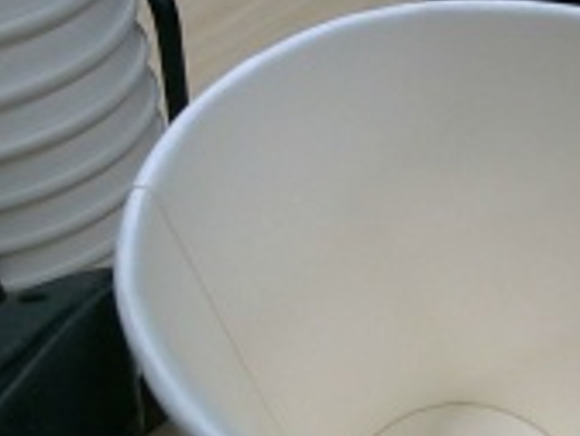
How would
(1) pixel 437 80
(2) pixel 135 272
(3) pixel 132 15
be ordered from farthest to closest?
(3) pixel 132 15, (1) pixel 437 80, (2) pixel 135 272

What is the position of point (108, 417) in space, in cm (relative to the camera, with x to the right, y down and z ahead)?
(-1.9, 2.2, 8.6)

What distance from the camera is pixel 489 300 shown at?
0.127 m

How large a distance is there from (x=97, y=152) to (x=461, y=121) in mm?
117

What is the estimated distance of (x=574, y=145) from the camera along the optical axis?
3.88 inches

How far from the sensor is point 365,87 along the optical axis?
9.9cm

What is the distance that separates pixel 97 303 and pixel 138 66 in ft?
0.432

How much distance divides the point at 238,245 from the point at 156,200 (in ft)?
0.054

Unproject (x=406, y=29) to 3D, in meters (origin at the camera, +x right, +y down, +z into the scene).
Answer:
(0.015, -0.025, 0.097)

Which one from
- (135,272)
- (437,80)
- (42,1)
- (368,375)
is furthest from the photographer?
(42,1)

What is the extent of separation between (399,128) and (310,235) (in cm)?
1.9

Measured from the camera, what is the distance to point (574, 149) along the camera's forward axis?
0.099 m

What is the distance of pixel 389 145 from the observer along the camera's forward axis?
0.104 metres

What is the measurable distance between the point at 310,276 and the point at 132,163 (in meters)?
0.109

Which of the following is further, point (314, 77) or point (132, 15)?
point (132, 15)

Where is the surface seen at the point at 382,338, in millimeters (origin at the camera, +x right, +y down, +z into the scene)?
(17, 22, 133)

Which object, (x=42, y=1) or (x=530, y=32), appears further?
(x=42, y=1)

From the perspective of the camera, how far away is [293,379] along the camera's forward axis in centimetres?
12.0

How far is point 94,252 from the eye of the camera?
0.208m

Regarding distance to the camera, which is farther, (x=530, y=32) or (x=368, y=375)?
(x=368, y=375)

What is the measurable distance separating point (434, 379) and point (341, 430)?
2.2 cm

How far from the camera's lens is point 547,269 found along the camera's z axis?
0.116 metres

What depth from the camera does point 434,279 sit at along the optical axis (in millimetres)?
125
